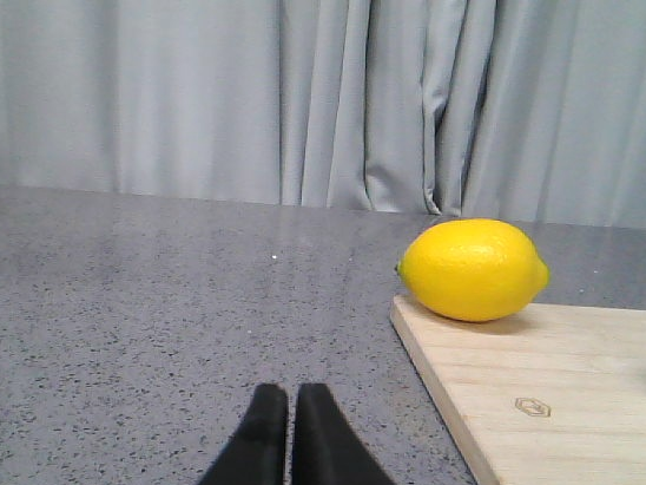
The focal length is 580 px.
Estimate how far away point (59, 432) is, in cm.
26.9
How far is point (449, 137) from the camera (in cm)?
70.2
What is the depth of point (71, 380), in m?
0.309
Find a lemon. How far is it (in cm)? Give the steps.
Pixel: (472, 268)
Edges: (431, 227), (515, 310)
Apparent span = √((515 - 431)² + (310 - 227)²) = 118 px
True span ≈ 7.2 cm
Distance = focal length · true span / apparent span = 580 · 7.2 / 118 = 35.4 cm
